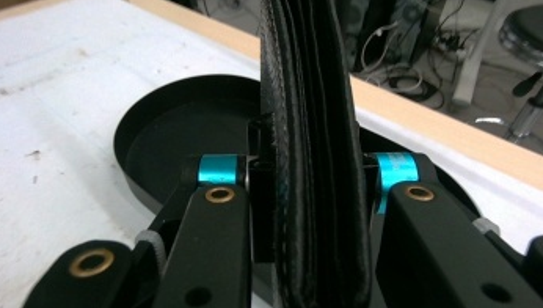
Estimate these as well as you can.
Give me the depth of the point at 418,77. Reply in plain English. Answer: It's 153.9 cm away.
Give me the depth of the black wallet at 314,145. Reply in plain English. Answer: It's 7.8 cm away.
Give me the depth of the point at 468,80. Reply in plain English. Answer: It's 138.4 cm away.
